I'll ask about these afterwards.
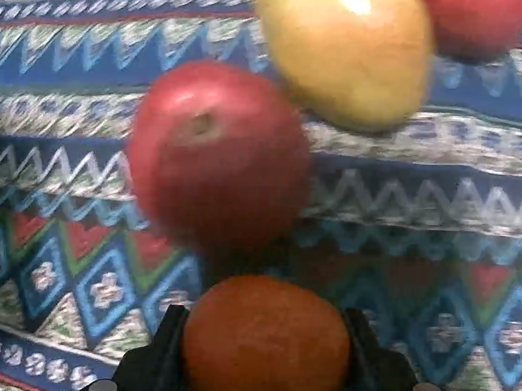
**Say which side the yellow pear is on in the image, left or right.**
Right

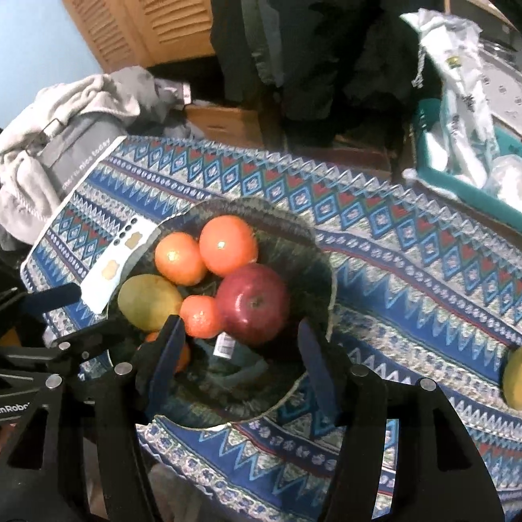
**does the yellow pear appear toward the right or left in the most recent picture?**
Left

